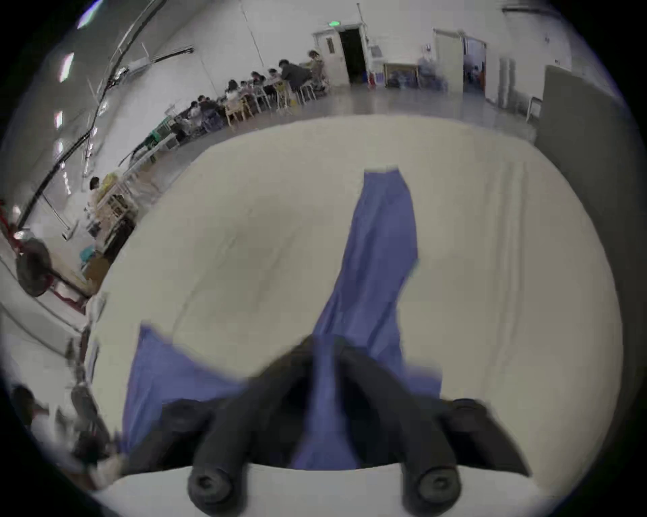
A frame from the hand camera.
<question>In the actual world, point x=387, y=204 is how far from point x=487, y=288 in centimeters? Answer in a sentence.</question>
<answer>Point x=387, y=204 and point x=487, y=288 are 20 cm apart.</answer>
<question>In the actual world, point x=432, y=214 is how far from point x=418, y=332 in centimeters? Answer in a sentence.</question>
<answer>Point x=432, y=214 and point x=418, y=332 are 22 cm apart.</answer>
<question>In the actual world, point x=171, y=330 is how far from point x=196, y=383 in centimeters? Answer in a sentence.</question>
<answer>Point x=171, y=330 and point x=196, y=383 are 20 cm apart.</answer>
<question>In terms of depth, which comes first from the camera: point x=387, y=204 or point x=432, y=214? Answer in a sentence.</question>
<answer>Out of point x=387, y=204 and point x=432, y=214, closest to the camera is point x=387, y=204.</answer>
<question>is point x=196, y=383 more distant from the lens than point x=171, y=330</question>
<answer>no</answer>
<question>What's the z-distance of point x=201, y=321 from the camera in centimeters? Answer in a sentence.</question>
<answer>The image puts point x=201, y=321 at a depth of 28 cm.</answer>
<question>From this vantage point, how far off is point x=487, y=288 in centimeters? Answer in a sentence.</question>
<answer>The estimated depth of point x=487, y=288 from the camera is 22 cm.</answer>
